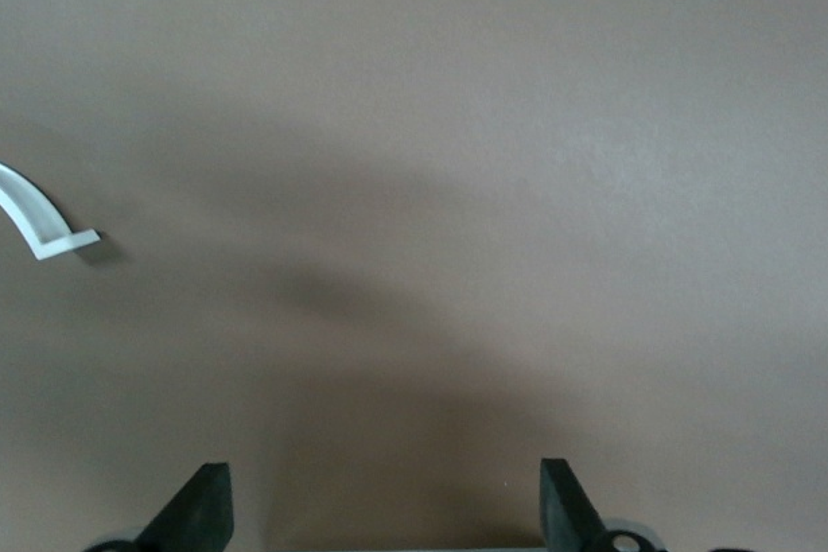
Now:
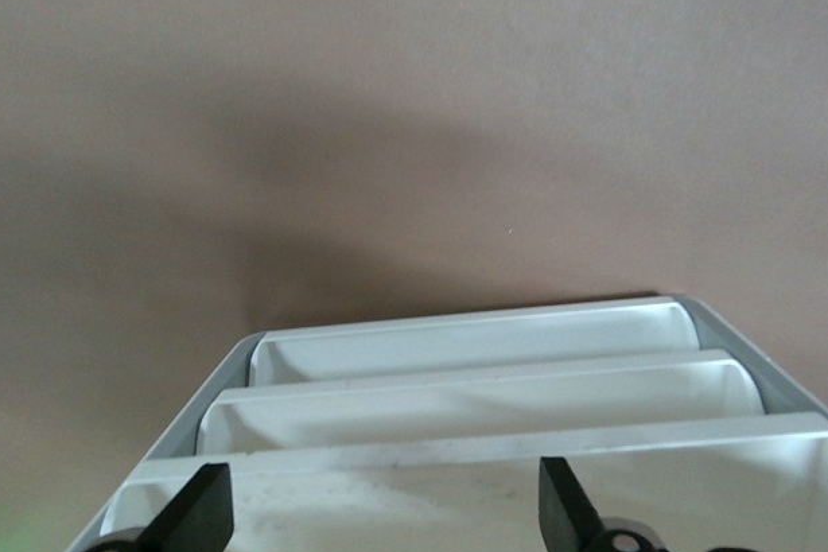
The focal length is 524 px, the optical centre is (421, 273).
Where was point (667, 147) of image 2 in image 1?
[639, 427]
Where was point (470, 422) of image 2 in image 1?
out of view
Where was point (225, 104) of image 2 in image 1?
[268, 366]
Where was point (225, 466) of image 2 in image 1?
on the gripper
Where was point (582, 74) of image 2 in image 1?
[570, 367]
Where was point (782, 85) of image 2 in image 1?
[733, 387]
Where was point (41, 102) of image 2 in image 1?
[109, 351]
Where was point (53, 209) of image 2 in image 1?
[101, 435]
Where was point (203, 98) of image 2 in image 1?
[250, 360]
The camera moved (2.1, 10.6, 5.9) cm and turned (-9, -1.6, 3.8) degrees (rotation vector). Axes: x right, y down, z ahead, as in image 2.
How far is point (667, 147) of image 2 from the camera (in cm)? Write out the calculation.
Same point in image 1: (639, 427)
Lens distortion: small
Corrected for the turn = (639, 427) rotated by (9, 1.6, -3.8) degrees = (656, 327)
Disparity in y = 327 - 147 = 180 px
Pixels from centre = 327 - 273 = 54 px
Depth = (focal length * move down - pixels from centre * move ahead) / disparity = (524 * 10.6 - 54 * 5.9) / 180 = (5554.4 - 318.6) / 180 = 5235.8 / 180 = 29.1 cm
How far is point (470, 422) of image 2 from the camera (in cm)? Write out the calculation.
Same point in image 1: out of view, so can't triangulate
Depth by eye ≈ 24.6 cm
